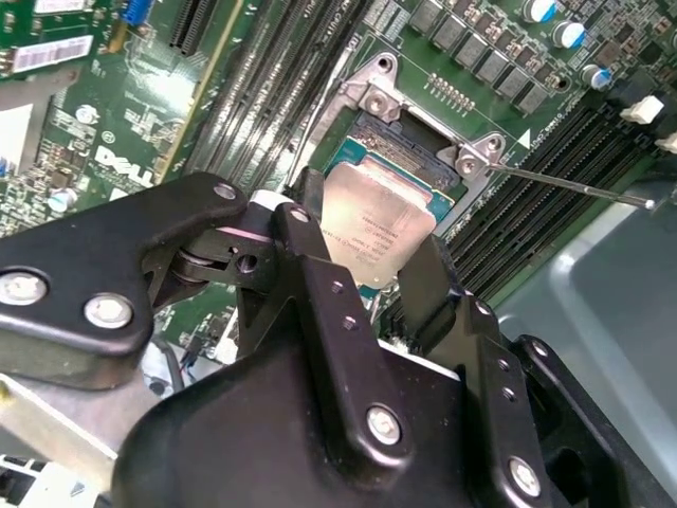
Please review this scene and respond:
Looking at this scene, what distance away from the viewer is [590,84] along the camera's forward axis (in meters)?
0.154

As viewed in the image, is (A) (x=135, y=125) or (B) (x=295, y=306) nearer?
(B) (x=295, y=306)

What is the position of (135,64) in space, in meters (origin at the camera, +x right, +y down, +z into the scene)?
(-0.079, -0.074, 0.163)

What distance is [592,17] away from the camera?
0.486 ft

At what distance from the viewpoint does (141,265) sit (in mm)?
73

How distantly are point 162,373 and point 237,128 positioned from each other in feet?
0.615

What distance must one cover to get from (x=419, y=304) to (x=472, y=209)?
0.241 ft

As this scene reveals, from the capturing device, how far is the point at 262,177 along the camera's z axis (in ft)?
0.603

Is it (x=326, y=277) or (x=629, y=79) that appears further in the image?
(x=629, y=79)

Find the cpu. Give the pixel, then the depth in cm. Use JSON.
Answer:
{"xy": [383, 212], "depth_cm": 14.5}

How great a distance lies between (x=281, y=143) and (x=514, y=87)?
93 millimetres

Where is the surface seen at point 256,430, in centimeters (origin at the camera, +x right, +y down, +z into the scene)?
(-1.1, 2.5, 5.9)

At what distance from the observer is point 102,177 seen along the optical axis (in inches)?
7.46

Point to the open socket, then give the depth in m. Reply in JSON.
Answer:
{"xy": [415, 138], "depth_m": 0.172}

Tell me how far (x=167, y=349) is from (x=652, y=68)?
254mm

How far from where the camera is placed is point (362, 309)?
0.085 meters

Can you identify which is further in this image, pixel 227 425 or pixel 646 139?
pixel 646 139

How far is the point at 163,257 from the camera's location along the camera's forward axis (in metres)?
0.086

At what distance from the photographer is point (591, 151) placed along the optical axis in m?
0.173
